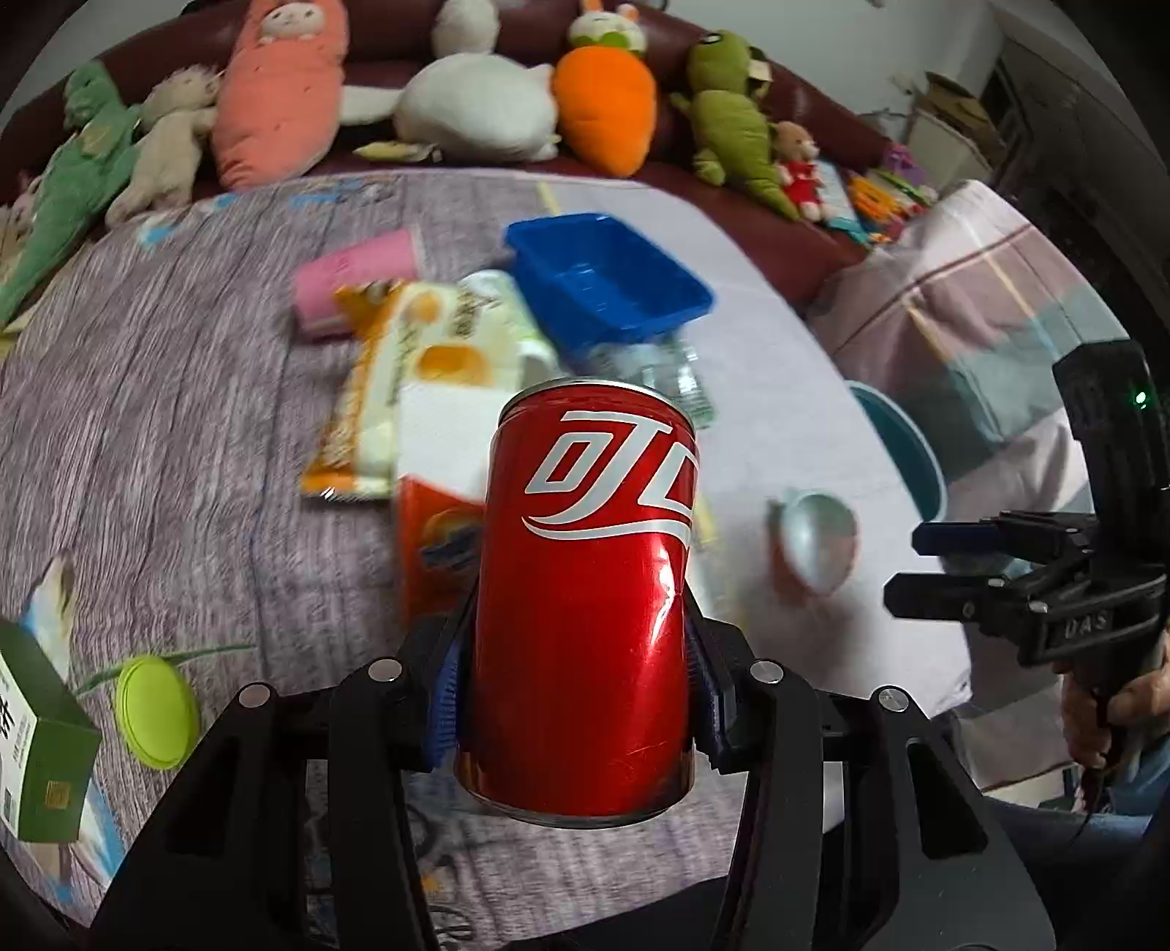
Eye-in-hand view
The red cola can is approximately four centimetres in width.
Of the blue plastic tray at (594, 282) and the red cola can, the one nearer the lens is the red cola can.
